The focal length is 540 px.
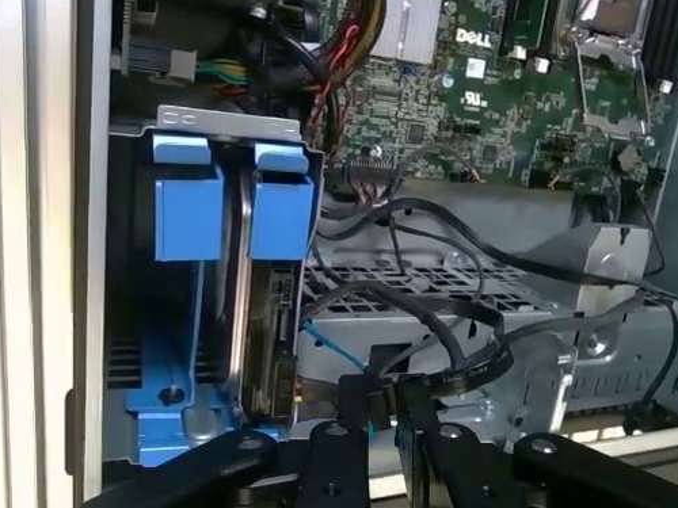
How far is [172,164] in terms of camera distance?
6.59 inches

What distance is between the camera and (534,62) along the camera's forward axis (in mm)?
335

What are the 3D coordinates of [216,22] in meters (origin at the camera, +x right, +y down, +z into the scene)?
(-0.065, -0.123, 0.279)

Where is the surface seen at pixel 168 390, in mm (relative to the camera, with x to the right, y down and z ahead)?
(-69, 56, 220)

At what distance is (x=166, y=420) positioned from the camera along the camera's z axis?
0.20 metres

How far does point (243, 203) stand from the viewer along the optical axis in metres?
0.18

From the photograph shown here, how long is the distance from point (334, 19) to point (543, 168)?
0.18 m

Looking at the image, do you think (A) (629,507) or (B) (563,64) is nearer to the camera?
(A) (629,507)

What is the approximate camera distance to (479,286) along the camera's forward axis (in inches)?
13.35

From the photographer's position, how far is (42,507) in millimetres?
344

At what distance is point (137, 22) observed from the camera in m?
0.17

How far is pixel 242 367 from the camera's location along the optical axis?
198 mm

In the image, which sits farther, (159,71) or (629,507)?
(159,71)

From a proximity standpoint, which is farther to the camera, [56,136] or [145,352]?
[56,136]

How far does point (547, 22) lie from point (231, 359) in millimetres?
292

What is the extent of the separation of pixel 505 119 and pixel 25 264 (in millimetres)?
311

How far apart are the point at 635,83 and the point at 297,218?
1.077 ft
